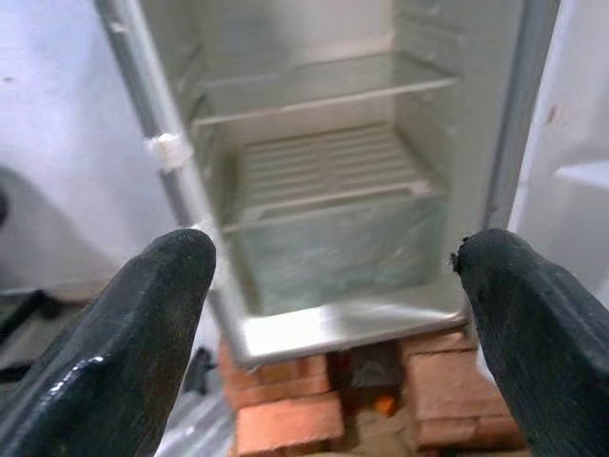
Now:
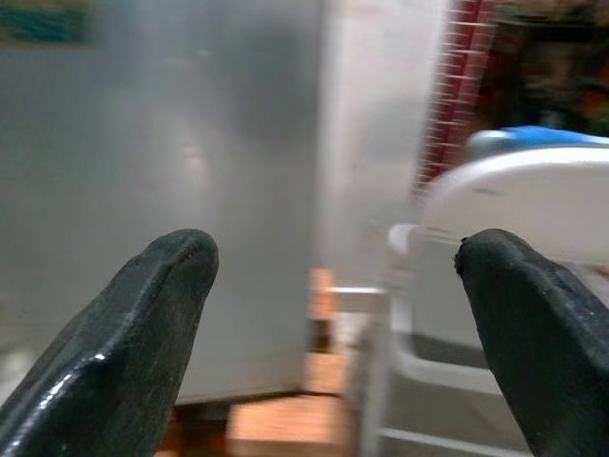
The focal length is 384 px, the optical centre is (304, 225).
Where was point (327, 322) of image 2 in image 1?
hidden
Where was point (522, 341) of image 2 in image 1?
on the gripper
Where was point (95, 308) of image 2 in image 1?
on the gripper
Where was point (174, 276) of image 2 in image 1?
on the gripper
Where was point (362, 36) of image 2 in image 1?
out of view
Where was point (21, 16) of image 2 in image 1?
out of view
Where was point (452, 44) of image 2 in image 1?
out of view
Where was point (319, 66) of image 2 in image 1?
out of view
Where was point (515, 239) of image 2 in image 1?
on the gripper
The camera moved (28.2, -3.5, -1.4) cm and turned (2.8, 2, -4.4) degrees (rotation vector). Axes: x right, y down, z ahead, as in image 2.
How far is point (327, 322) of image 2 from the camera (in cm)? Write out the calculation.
In image 1: hidden, so can't triangulate
Depth by eye ≈ 90.6 cm
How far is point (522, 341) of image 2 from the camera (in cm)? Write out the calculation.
In image 1: it moves with the camera, so can't triangulate
Depth by eye ≈ 7.4 cm
